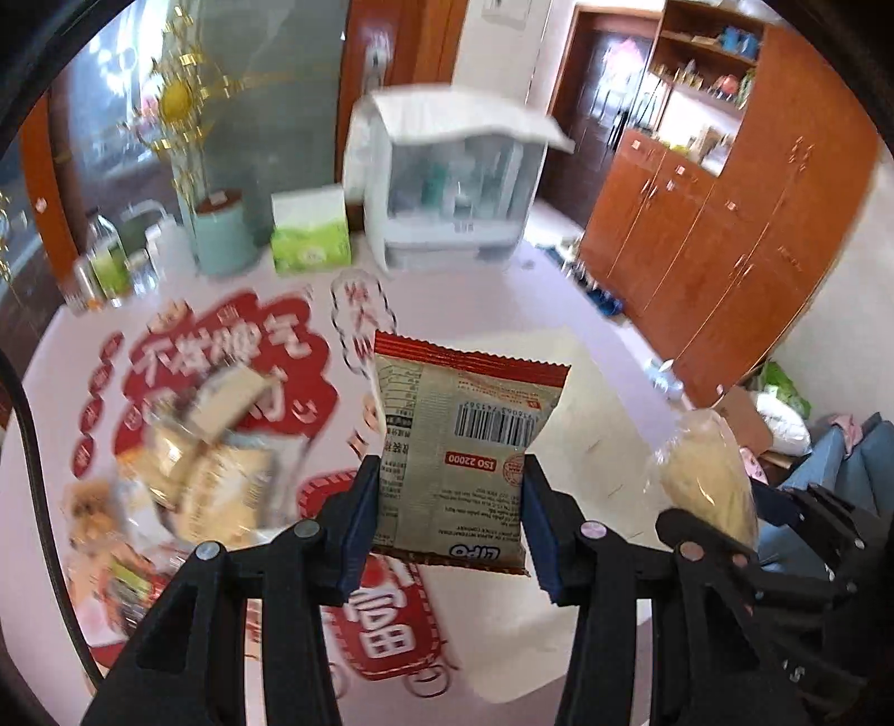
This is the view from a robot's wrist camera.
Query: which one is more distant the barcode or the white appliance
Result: the white appliance
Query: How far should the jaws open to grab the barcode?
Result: 11 millimetres
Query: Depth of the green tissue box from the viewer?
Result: 485 millimetres
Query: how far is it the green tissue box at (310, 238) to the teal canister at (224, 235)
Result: 149 millimetres
